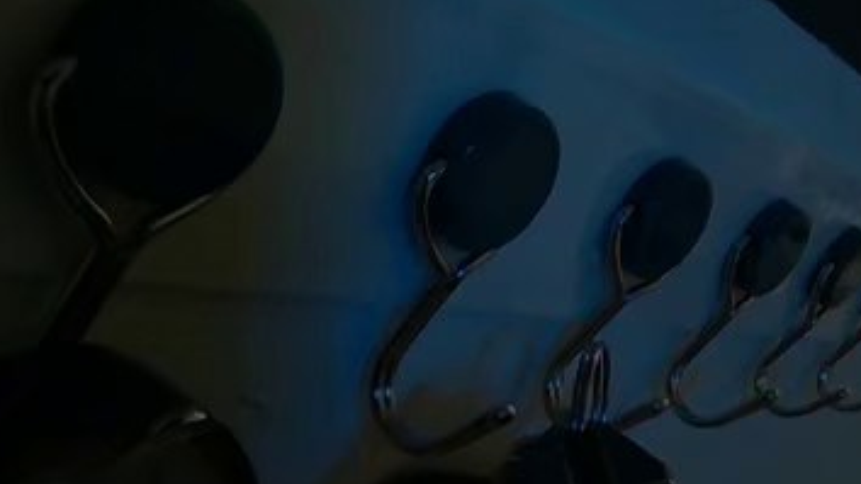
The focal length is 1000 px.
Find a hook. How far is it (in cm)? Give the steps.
Location: (660, 220)
Edges: (542, 396), (695, 167)
Size in pixels = sqrt((695 - 542)^2 + (396 - 167)^2) = 275 px
Actual size: about 3.7 cm
Distance from the camera = focal length * actual size / size in pixels = 1000 * 3.7 / 275 = 13.5 cm
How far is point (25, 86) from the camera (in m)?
0.071
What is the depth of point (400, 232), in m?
0.104
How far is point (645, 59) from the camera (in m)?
0.118
